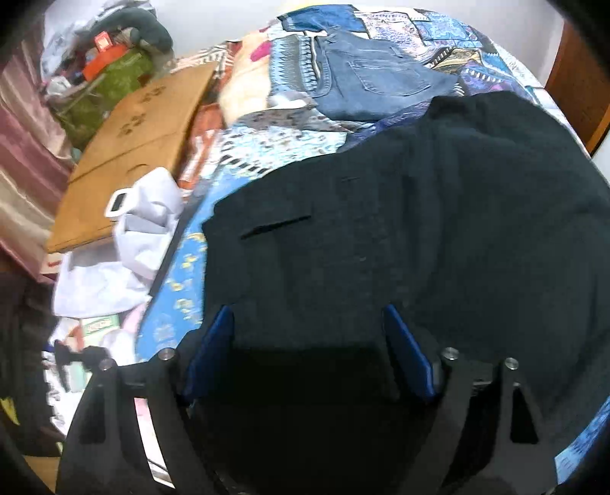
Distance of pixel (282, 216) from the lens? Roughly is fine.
14 centimetres

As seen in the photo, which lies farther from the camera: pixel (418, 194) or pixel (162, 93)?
pixel (162, 93)

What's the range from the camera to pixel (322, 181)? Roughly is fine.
14 centimetres

